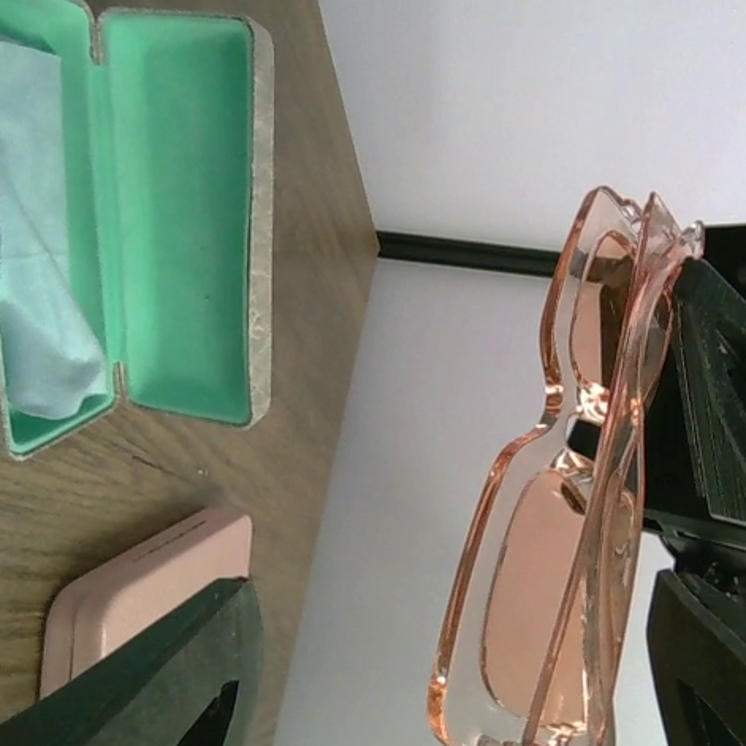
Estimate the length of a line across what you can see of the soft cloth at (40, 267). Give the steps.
True size ≈ 12.5 cm
Opposite edges: (7, 42), (62, 416)
Apparent size = sqrt((62 - 7)^2 + (416 - 42)^2) = 378 px
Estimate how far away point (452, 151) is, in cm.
70.3
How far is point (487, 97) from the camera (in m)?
0.620
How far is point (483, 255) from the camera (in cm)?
88.3
